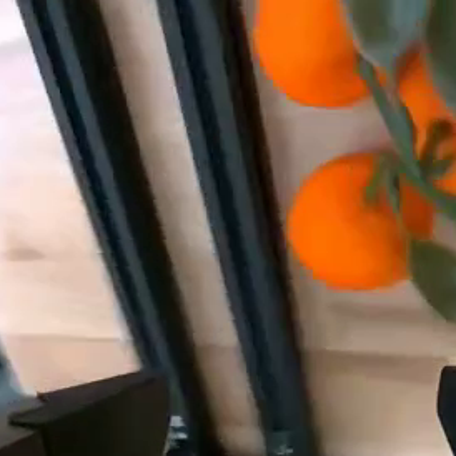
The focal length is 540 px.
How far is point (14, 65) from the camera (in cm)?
22.2
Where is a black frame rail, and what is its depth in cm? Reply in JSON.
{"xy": [64, 44], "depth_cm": 20.0}
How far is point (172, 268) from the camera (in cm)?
24.0
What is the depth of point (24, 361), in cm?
31.1
